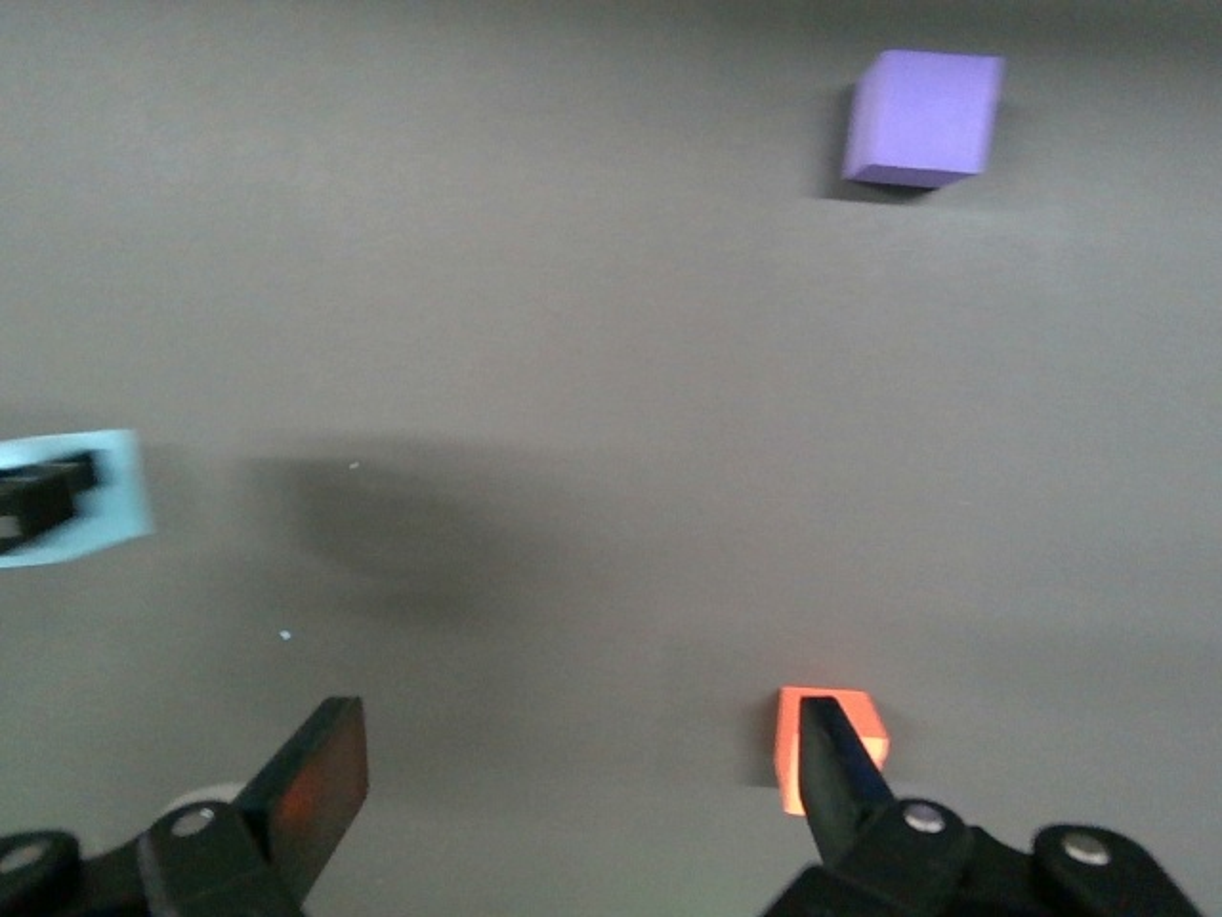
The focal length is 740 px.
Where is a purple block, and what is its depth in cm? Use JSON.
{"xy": [925, 117], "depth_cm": 39.8}
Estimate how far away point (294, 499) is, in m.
0.542
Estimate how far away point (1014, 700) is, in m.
0.529
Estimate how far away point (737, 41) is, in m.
0.452
